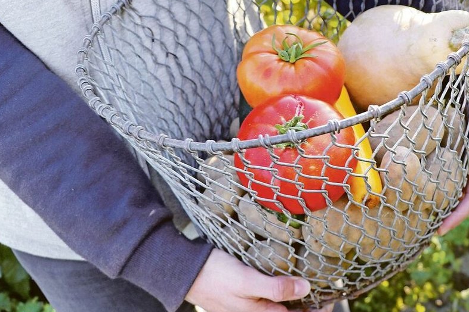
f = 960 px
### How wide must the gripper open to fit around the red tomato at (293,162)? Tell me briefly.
Roughly 3.7 inches.

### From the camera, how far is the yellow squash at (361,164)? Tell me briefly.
Estimated at 30.5 inches.

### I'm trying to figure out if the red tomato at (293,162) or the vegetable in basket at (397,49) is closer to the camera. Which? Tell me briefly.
Pretty sure it's the red tomato.

